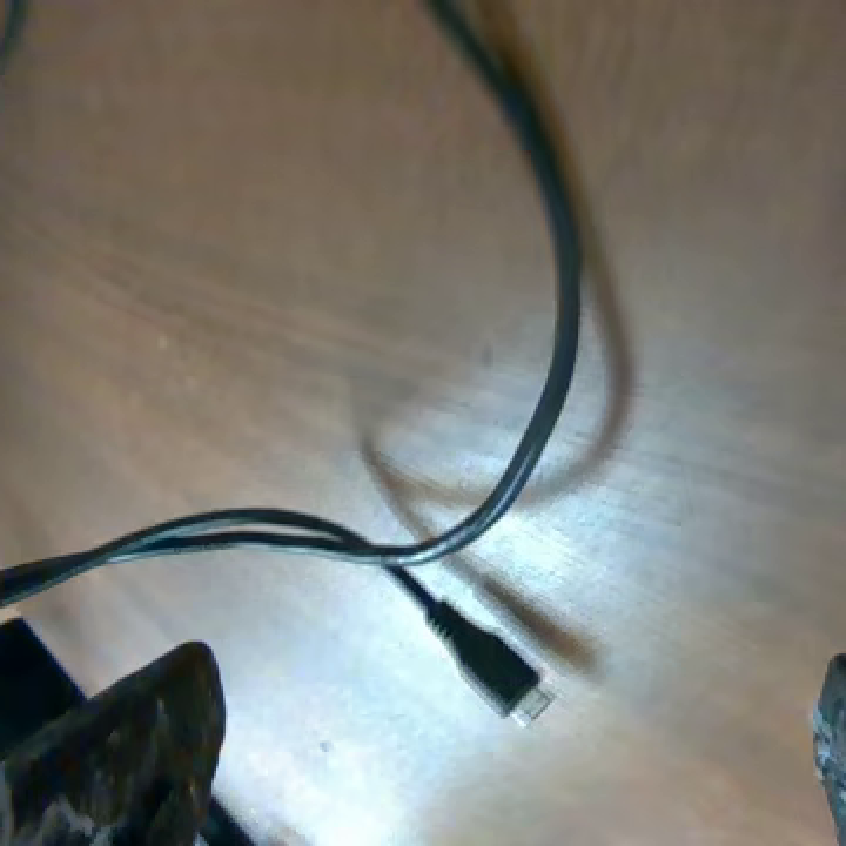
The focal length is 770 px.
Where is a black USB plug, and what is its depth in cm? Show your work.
Pixel: (492, 666)
Edges: (433, 607), (539, 713)
Size in pixels = √((539 - 433)² + (713 - 607)²) = 150 px
True size ≈ 4.6 cm
Distance from the camera = focal length · true size / size in pixels = 770 · 4.6 / 150 = 23.6 cm
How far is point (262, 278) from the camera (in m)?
0.262
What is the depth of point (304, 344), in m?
0.256
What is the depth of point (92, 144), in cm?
32.2
